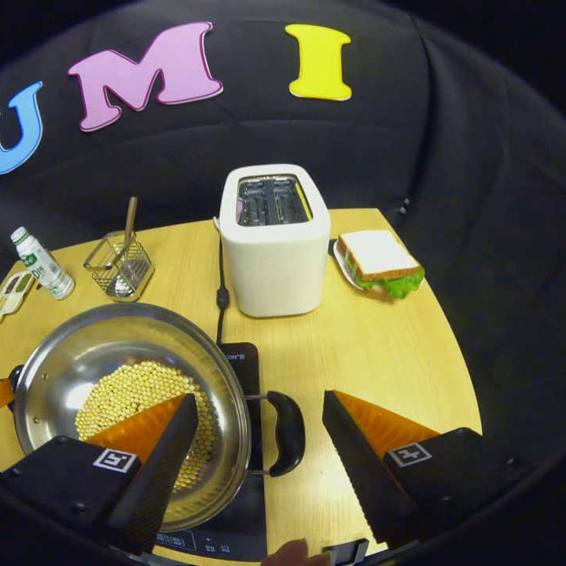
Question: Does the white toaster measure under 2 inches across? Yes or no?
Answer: No.

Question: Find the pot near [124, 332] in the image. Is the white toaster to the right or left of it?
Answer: Right.

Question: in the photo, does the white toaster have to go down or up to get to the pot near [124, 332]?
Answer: Down.

